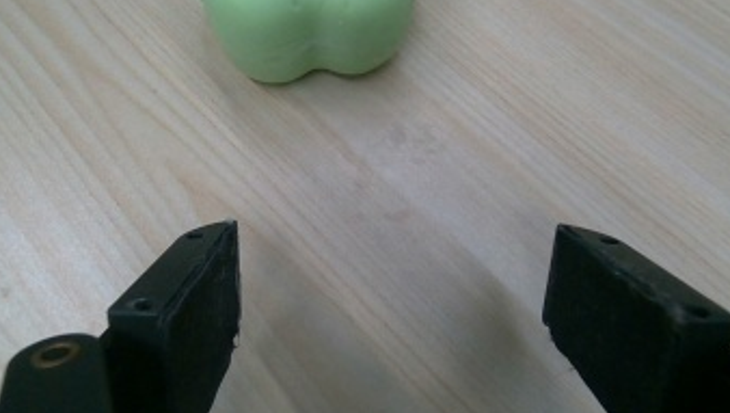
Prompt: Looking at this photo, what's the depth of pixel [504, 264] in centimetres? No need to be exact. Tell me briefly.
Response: Roughly 12 centimeters.

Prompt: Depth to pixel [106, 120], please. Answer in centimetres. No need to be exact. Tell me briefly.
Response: Looks like 13 centimeters.

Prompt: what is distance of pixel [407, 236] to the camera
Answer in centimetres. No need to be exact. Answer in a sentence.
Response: The depth is 12 centimeters.

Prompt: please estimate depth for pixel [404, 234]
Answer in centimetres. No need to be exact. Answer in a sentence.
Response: That's 12 centimeters.

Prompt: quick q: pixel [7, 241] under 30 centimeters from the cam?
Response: yes

